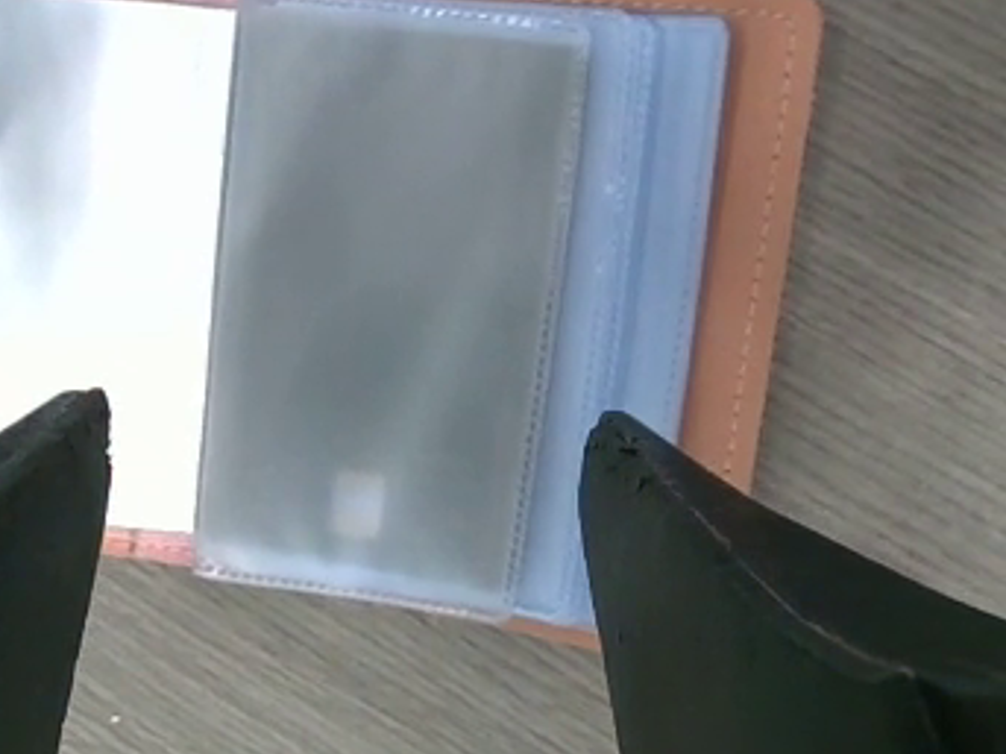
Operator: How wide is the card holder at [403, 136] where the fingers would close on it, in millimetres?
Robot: 55 mm
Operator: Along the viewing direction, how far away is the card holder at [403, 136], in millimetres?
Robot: 178 mm
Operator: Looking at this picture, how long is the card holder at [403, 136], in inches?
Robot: 3.8 in
